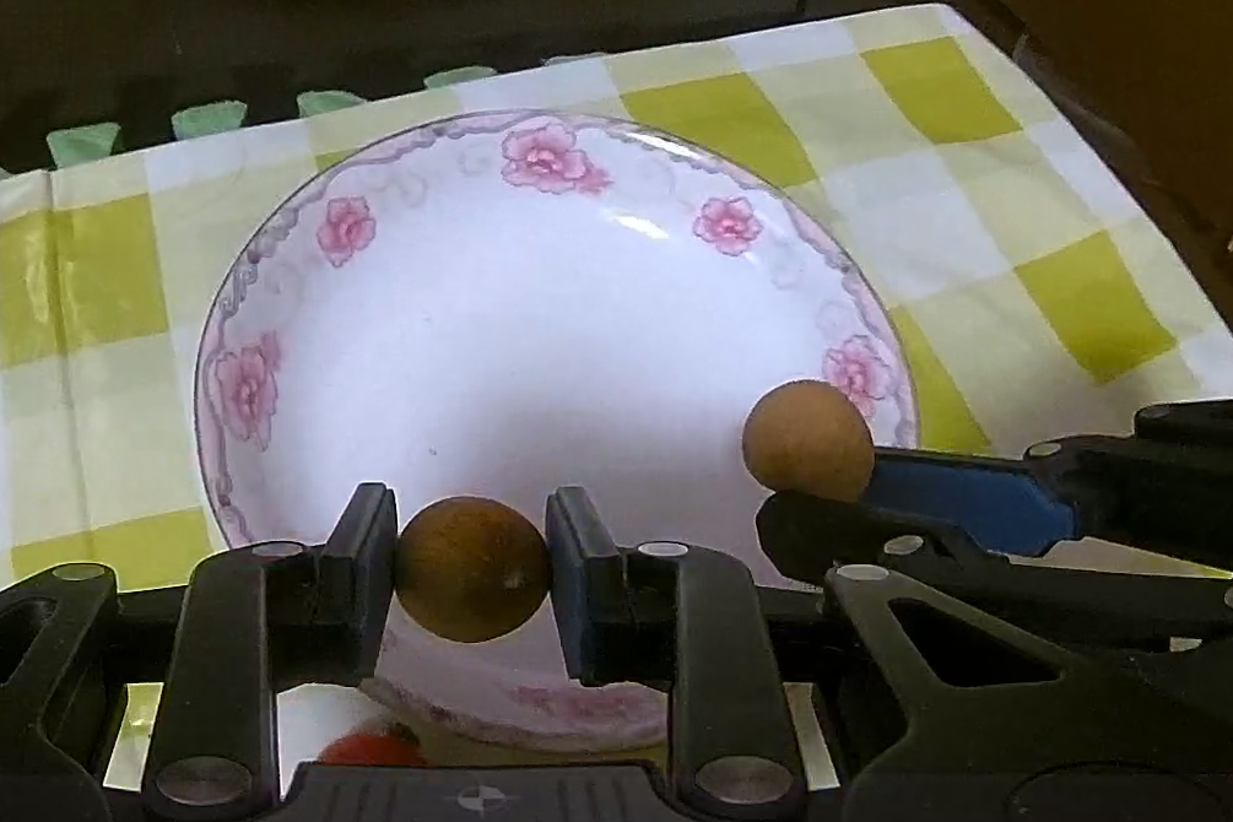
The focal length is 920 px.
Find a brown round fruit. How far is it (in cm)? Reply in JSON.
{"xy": [471, 568], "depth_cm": 13.8}
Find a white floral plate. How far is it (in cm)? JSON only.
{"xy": [513, 307], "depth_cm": 26.3}
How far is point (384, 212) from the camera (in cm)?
26.4
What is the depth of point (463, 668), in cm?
19.3
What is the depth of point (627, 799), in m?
0.059
